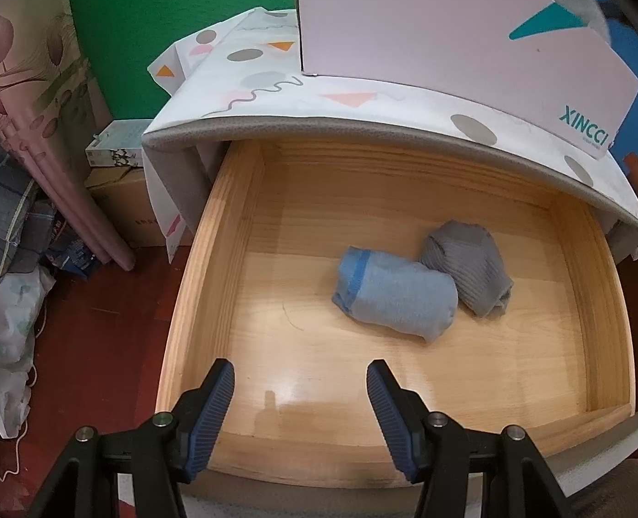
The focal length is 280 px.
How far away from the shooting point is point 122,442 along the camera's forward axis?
0.179ft

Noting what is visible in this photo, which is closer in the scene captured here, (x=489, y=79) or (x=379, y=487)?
(x=379, y=487)

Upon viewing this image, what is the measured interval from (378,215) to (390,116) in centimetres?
14.6

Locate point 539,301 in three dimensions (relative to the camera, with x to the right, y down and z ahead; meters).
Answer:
(0.245, 0.039, 0.238)

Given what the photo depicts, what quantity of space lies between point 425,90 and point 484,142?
62 mm

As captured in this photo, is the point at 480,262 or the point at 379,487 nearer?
the point at 379,487

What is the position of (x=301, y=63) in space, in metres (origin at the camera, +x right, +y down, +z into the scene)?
(-0.009, -0.136, 0.161)

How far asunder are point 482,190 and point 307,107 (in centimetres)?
26.2

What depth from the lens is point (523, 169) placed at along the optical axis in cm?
13.8

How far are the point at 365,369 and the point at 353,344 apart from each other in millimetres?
23

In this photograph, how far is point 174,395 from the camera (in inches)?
4.97

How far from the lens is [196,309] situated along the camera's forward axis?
6.10 inches

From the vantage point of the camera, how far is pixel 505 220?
11.27 inches

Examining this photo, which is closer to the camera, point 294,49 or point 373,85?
point 373,85

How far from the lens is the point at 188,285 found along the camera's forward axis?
0.161 metres

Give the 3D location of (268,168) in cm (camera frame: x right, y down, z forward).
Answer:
(-5.6, -10.4, 30.7)

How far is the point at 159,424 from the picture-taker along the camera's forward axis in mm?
61

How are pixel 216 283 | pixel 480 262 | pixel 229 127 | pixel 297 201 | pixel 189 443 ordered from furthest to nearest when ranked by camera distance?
pixel 297 201, pixel 480 262, pixel 216 283, pixel 229 127, pixel 189 443

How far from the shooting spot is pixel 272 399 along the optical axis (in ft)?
0.634

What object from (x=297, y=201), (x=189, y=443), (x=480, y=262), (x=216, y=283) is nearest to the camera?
(x=189, y=443)

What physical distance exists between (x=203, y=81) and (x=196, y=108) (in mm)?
46

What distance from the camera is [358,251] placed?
8.39 inches

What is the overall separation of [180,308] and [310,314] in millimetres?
109
